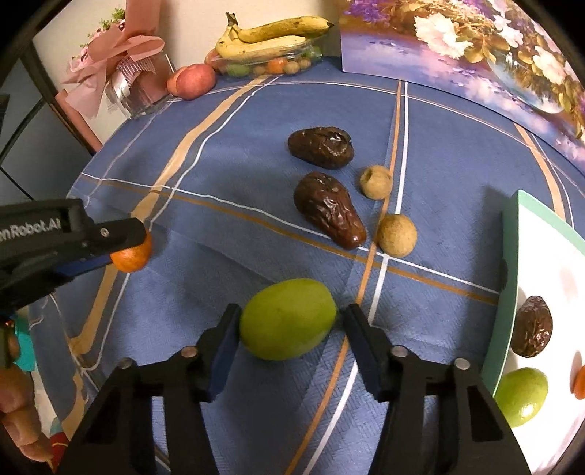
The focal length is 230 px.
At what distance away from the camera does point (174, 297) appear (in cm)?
14.6

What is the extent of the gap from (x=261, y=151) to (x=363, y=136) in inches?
3.71

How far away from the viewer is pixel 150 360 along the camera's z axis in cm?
12.8

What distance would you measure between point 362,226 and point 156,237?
0.558ft

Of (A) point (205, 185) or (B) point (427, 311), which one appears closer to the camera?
(B) point (427, 311)

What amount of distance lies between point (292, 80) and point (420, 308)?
12.98 inches

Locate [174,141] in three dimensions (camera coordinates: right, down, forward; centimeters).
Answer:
(-15.7, -14.7, 24.5)

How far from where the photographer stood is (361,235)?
0.420 ft

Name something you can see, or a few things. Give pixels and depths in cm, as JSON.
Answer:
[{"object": "green fruit", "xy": [287, 323], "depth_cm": 9.5}]

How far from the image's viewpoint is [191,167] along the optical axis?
0.677ft

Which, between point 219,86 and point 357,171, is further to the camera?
point 219,86

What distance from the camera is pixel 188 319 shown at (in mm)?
137

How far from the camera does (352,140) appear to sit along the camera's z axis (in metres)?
0.18

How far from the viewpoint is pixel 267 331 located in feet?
0.31

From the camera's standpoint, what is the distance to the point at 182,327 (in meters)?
0.14

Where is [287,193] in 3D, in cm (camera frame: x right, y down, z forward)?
(-0.3, -4.3, 16.5)

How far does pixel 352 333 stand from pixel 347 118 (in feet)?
0.65
